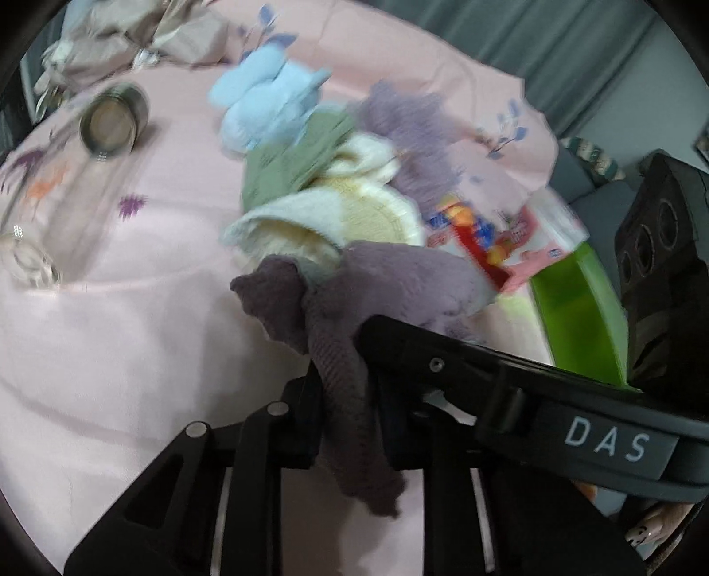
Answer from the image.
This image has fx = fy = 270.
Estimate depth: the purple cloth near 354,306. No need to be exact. 104 mm or so.
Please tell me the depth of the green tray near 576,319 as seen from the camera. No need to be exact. Looks like 189 mm.
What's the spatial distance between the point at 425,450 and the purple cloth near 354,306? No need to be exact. Somewhere around 59 mm.
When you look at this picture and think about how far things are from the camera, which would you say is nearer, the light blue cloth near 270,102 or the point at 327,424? Looks like the point at 327,424.
